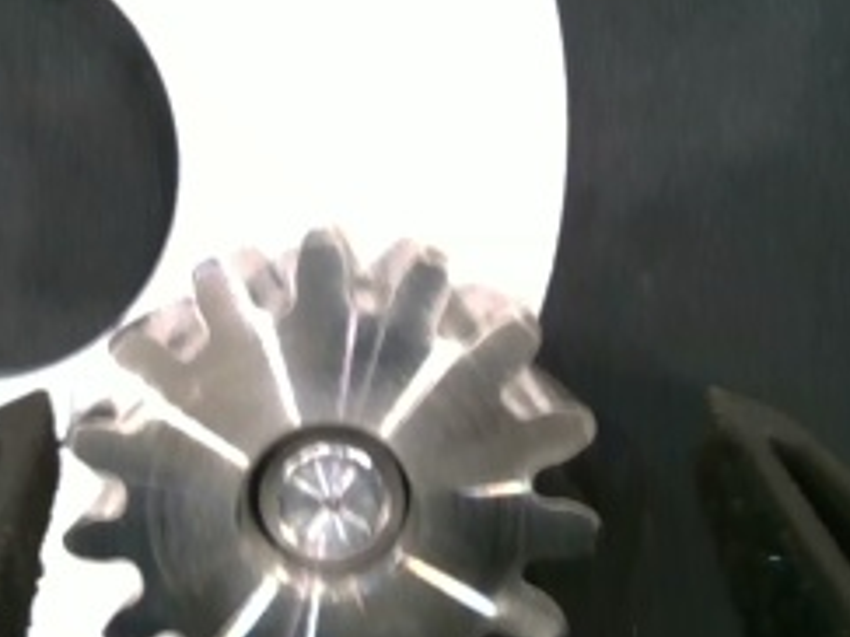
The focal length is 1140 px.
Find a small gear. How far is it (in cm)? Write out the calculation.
Location: (337, 428)
Opposite edges: (101, 500), (528, 485)
Size in the image = √((528 − 101)² + (500 − 485)²) = 427 px
Physical size ≈ 4.0 cm
Depth = focal length × physical size ÷ size in the image = 1140 × 4.0 ÷ 427 = 10.7 cm
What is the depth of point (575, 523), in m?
0.106
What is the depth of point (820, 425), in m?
0.138
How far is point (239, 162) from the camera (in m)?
0.126
